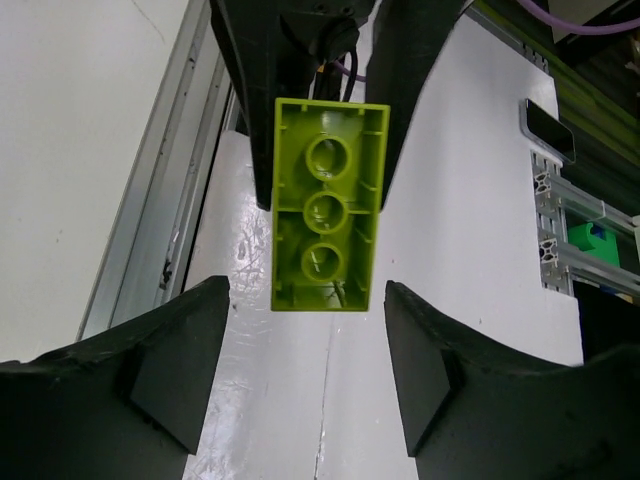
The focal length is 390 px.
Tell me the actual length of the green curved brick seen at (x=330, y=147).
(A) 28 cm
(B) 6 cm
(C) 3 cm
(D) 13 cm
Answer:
B
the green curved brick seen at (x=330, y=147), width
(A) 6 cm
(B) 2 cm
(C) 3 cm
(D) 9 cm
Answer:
C
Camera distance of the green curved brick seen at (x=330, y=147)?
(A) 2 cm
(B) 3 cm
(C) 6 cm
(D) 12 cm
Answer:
D
